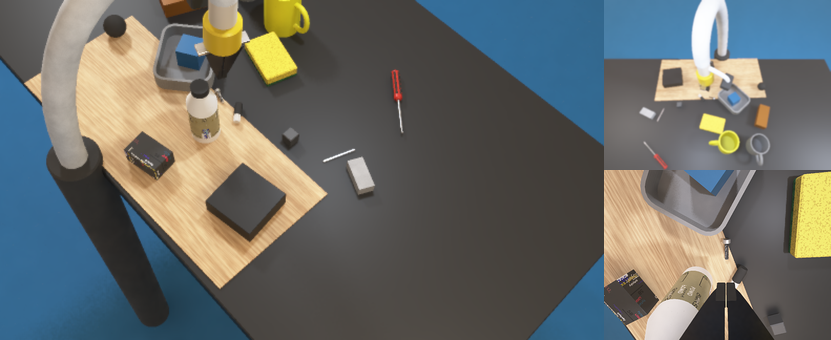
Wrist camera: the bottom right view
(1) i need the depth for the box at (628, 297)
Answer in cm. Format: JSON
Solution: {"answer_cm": 20.0}
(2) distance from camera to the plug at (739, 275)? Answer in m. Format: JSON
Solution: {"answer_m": 0.193}
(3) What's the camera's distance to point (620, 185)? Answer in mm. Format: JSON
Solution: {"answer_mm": 182}
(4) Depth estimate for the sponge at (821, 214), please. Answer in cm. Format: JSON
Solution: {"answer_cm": 14.6}
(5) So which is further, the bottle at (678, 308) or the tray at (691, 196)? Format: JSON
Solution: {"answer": "tray"}
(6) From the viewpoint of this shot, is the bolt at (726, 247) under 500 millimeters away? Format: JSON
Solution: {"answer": true}
